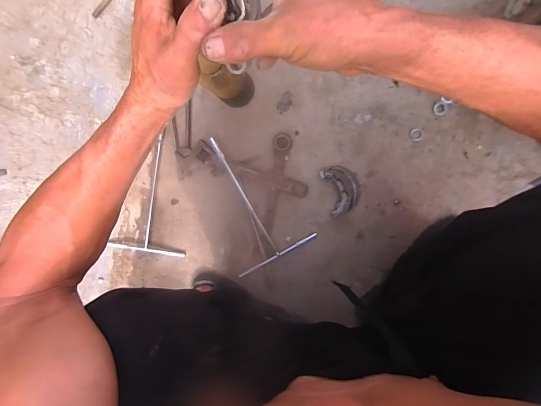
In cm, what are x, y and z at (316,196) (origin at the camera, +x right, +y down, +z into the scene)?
(9.8, -1.5, 67.1)

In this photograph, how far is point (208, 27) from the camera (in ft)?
0.70

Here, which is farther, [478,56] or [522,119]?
[522,119]

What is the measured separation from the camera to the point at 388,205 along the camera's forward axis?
2.144ft

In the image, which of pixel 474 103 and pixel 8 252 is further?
pixel 8 252

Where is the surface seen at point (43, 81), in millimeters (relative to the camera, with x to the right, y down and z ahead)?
(-485, -259, 648)

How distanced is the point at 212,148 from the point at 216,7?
0.47m

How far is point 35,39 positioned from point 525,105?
82.8 centimetres

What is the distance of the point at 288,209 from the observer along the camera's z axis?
0.68 meters

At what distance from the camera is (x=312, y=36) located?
0.21 metres

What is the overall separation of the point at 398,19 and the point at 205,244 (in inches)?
23.93

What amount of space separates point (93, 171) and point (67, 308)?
0.13 m

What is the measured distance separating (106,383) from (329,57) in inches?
12.19

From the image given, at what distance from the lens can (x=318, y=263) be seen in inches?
26.80

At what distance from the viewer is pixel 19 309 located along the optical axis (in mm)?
279

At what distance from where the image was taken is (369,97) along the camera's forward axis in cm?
64.1

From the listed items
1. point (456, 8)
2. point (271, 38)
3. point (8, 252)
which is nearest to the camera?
point (271, 38)

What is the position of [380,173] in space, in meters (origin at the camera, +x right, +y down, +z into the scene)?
(0.228, -0.062, 0.650)

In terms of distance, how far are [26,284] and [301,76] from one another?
578 millimetres

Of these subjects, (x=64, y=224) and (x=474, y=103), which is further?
(x=64, y=224)

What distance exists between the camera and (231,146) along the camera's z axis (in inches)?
27.15

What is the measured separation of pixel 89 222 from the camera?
30.2 cm

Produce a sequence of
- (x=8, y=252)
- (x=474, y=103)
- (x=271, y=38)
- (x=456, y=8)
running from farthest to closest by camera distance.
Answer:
(x=456, y=8), (x=8, y=252), (x=474, y=103), (x=271, y=38)
